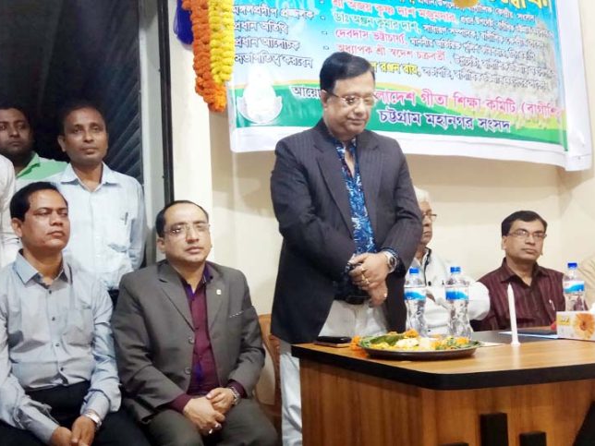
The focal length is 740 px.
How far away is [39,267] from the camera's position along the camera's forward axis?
8.72 feet

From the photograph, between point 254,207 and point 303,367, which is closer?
point 303,367

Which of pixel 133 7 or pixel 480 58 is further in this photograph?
pixel 480 58

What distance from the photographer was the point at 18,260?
2618 mm

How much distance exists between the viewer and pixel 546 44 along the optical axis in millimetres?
4380

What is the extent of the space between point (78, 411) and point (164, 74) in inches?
60.5

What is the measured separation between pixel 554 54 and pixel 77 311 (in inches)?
125

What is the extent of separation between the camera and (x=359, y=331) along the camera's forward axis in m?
2.51

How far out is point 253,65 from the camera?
3.43m

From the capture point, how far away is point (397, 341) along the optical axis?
75.2 inches

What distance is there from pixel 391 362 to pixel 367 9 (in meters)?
2.50

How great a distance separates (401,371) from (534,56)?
3.18m

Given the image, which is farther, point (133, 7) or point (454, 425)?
point (133, 7)

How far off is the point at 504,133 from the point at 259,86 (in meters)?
1.55

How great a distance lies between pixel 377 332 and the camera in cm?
251

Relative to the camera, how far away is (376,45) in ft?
12.6

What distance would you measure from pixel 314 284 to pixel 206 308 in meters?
0.52

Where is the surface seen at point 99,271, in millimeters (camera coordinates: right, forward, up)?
(-828, 3050, -201)

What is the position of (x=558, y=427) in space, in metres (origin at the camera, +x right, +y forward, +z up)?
(0.62, 1.79, -0.48)

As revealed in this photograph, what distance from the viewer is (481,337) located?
2.40m

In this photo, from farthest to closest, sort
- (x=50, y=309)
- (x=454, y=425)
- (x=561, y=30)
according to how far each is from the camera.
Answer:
1. (x=561, y=30)
2. (x=50, y=309)
3. (x=454, y=425)

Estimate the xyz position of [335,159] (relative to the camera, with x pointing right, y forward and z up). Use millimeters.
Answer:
(130, 2527, 217)

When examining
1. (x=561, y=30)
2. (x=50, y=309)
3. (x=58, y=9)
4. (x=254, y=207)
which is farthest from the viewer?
(x=561, y=30)
